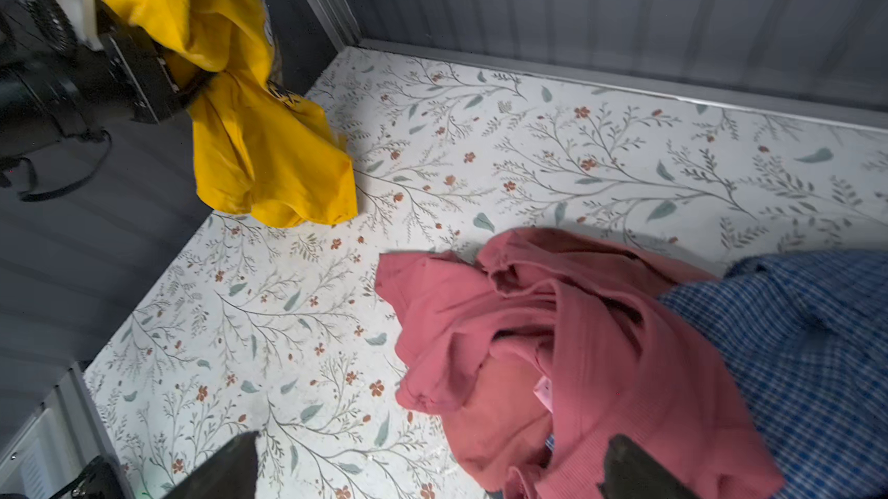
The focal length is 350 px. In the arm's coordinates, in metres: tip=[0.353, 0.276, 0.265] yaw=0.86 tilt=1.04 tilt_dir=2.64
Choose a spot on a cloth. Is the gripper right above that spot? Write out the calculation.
Cloth: pixel (824, 328)
Going straight down, the gripper lands at: (519, 466)
Gap right in the image ≈ 0.199 m
Gap up in the image ≈ 0.067 m
Image right, in the arm's axes = (cos(yaw), sin(yaw)) = (cos(0.86), sin(0.86)) = (0.652, 0.758)
Image up, in the arm's axes = (-sin(yaw), cos(yaw)) = (-0.758, 0.652)
Move = gap right · image right + gap up · image up = 0.199 · (0.652, 0.758) + 0.067 · (-0.758, 0.652) = (0.079, 0.195) m
Target = tip + move = (0.353, 0.276) + (0.079, 0.195) = (0.432, 0.471) m
Distance to move = √(0.079² + 0.195²) = 0.210 m
Lined up (within 0.02 m)? 0.210 ≥ 0.02, so no
